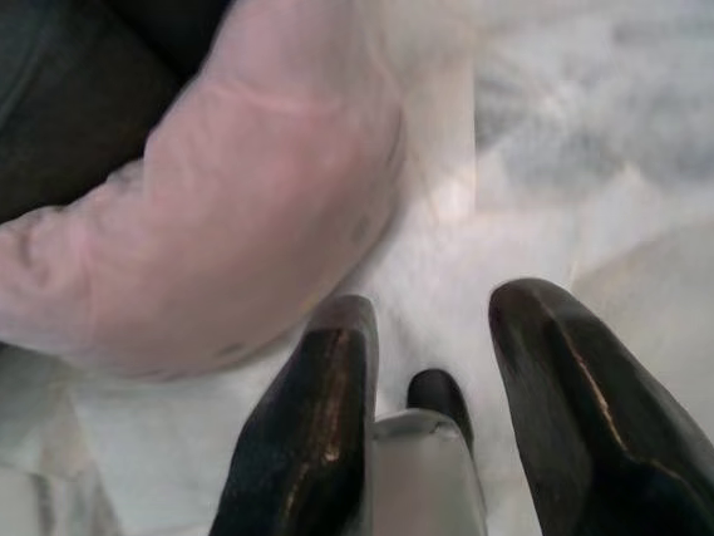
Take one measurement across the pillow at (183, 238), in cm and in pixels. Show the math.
Real size ≈ 37.2 cm
Endpoints: (57, 354), (375, 64)
Apparent size = √((375 − 57)² + (354 − 64)²) = 430 px
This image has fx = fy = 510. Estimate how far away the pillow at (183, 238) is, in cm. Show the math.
Depth = focal length × real size / apparent size = 510 × 37.2 / 430 = 44.1 cm
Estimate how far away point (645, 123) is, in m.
0.646
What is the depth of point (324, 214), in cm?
45.8
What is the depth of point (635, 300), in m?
0.632
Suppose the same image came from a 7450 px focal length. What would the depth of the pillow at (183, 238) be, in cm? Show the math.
Depth = focal length × real size / apparent size = 7450 × 37.2 / 430 = 644.5 cm
